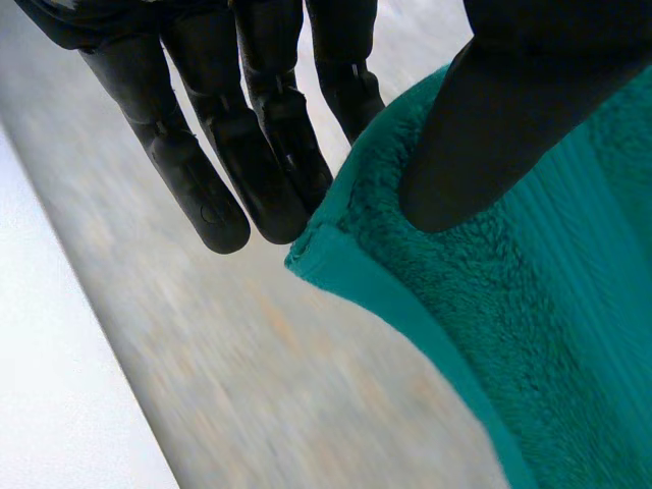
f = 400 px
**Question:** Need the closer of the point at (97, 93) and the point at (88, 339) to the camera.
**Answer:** The point at (88, 339).

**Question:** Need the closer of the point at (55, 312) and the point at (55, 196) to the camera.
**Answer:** The point at (55, 312).

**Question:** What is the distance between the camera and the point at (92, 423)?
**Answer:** Roughly 54.9 cm.

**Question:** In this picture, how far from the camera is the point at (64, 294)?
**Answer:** It's roughly 62.9 cm from the lens.

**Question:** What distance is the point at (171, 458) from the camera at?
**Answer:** It's roughly 58.9 cm from the lens.

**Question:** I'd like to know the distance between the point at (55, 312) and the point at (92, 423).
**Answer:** Around 17.9 cm.

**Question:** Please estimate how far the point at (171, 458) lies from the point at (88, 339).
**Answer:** Just about 22.1 cm.

